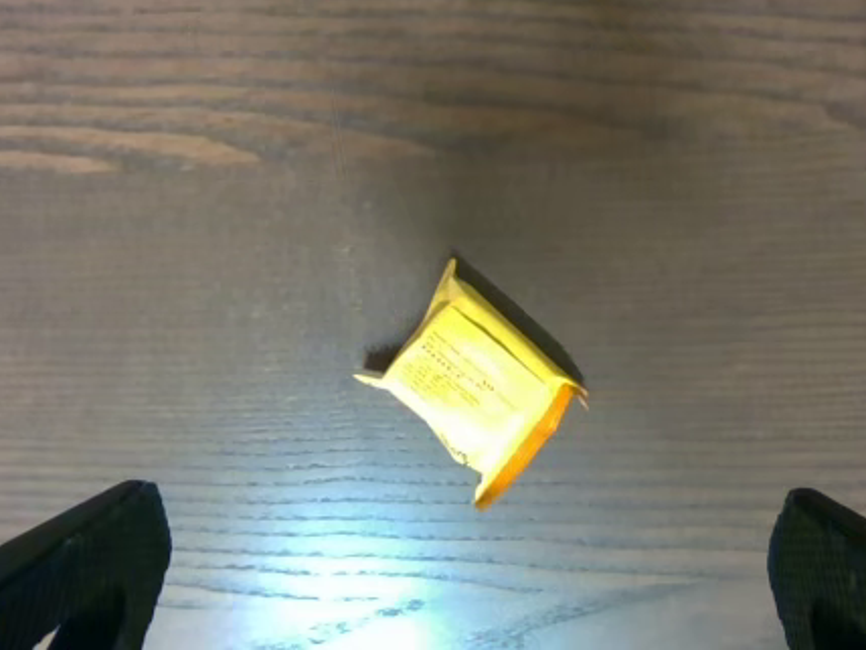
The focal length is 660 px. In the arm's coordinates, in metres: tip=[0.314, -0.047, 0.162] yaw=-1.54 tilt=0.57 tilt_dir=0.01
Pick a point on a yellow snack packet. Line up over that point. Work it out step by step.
Yellow snack packet: at (478, 385)
Going straight down, the gripper lands at: (456, 423)
Offset right in the image ≈ 0.008 m
Offset up in the image ≈ 0.014 m
Image right, in the arm's axes = (cos(yaw), sin(yaw)) = (cos(-1.54), sin(-1.54)) = (0.031, -1.000)
Image up, in the arm's axes = (-sin(yaw), cos(yaw)) = (1.000, 0.031)
Move = offset right × image right + offset up × image up = 0.008 × (0.031, -1.000) + 0.014 × (1.000, 0.031) = (0.014, -0.008) m
Goal = tip + move = (0.314, -0.047) + (0.014, -0.008) = (0.328, -0.055) m
Distance to move = √(0.014² + (-0.008)²) = 0.016 m
Lined up before the move (within 0.02 m)? 0.016 < 0.02, so yes
